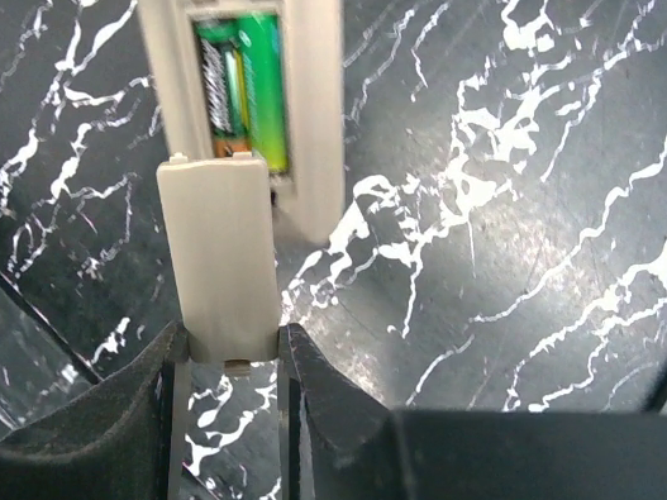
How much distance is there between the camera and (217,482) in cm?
33.5

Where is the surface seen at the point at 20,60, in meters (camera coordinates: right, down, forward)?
(-0.206, -0.126, 0.341)

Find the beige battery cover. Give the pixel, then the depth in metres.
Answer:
(219,251), 0.125 metres

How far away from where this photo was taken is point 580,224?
30.3 cm

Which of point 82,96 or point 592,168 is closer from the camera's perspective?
point 592,168

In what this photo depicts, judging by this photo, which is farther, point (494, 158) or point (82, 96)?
point (82, 96)

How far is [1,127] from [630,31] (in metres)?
0.37

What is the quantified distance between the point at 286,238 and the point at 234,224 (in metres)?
0.04

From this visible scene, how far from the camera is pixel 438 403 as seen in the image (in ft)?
1.04

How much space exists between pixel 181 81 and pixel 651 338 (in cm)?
27.4

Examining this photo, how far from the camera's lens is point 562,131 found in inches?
11.90

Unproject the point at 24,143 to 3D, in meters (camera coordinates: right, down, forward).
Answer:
(-0.205, -0.071, 0.344)

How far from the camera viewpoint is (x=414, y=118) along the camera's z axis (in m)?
0.31

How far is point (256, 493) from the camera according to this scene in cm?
33.2

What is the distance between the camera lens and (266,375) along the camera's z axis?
32.8cm

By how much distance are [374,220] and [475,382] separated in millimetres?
106

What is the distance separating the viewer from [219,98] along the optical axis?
0.14 metres
